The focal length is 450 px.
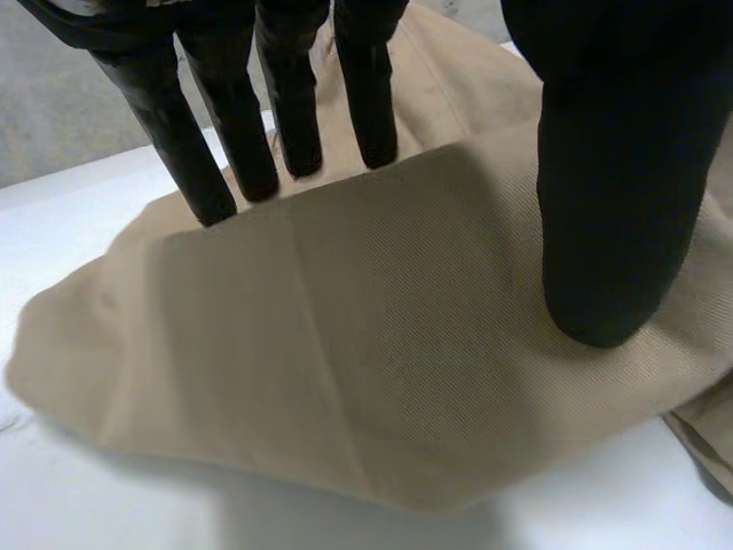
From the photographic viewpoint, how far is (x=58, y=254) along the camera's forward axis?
368 millimetres

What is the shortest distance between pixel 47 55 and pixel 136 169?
0.708 feet

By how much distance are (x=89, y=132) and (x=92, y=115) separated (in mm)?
26

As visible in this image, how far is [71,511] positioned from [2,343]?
0.16 meters

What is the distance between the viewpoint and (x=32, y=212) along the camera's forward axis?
49.6 cm

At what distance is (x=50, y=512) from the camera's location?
0.16 metres

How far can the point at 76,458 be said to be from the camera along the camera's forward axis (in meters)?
0.18

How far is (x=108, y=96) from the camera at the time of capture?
64.3cm

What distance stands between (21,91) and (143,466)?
67.1cm

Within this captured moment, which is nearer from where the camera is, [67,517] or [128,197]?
[67,517]

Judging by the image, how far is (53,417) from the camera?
0.19 metres

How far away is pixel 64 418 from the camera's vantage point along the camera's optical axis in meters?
0.19

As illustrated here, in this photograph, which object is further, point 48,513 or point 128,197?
point 128,197

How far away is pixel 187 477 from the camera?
16.8 centimetres

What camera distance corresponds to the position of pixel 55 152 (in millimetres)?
658

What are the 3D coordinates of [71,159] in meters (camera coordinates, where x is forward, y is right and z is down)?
(0.667, -0.443, -0.178)

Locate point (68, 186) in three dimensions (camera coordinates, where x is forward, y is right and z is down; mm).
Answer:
(567, -381, -118)

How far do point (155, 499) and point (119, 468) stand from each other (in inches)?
0.91

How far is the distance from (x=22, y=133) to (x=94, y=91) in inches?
4.70

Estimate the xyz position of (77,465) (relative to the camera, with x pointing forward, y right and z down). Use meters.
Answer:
(0.177, -0.116, 0.075)
